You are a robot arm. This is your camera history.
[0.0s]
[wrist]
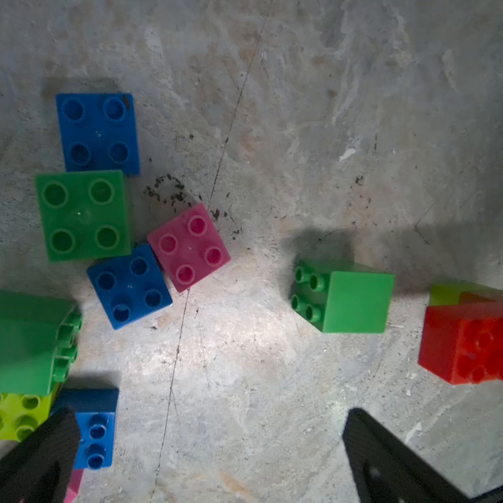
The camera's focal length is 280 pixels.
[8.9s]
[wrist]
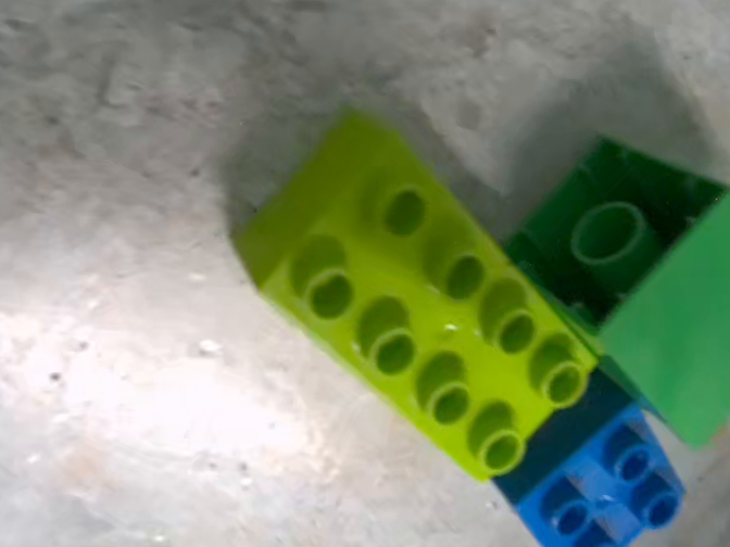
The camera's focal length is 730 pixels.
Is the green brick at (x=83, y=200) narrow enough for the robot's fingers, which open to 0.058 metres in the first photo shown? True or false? true
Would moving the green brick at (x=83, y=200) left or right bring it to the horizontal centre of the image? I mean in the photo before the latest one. right
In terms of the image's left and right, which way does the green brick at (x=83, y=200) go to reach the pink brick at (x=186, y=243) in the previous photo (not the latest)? right
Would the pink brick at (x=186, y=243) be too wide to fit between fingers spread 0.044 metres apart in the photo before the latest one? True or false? false
